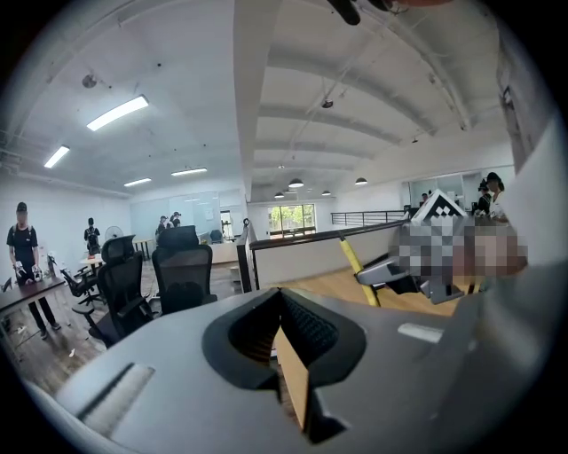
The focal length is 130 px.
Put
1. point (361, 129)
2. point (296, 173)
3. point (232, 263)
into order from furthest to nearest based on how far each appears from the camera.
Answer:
point (296, 173) > point (361, 129) > point (232, 263)

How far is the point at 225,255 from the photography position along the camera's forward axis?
151.6 cm

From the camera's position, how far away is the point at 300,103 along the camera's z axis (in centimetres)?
263.0

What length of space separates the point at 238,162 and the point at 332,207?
5556mm

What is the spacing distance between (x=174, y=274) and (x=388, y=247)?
6.212ft

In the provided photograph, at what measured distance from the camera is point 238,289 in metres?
2.163

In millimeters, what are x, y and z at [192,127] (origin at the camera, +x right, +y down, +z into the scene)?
(-2468, -2714, 2767)

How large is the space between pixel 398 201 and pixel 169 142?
983.8 cm

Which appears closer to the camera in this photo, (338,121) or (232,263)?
(232,263)

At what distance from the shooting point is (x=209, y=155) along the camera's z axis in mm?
4460

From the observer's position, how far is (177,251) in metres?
0.912

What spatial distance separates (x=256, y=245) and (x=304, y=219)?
255.03 inches

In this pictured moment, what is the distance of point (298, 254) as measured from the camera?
854mm

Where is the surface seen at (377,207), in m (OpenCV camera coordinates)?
(5.099, -0.979, 6.183)

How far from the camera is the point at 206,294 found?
2.912 feet

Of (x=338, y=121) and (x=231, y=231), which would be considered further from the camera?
(x=231, y=231)

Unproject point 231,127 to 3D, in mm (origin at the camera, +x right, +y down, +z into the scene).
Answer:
(-1466, -2858, 3225)

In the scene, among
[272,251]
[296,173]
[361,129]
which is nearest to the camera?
[272,251]

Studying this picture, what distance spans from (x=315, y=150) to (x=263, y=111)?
2.786m

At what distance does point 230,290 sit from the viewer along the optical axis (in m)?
2.135

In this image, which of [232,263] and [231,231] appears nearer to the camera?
[232,263]

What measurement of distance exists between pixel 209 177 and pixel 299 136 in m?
4.007

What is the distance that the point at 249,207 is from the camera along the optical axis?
6.505 m
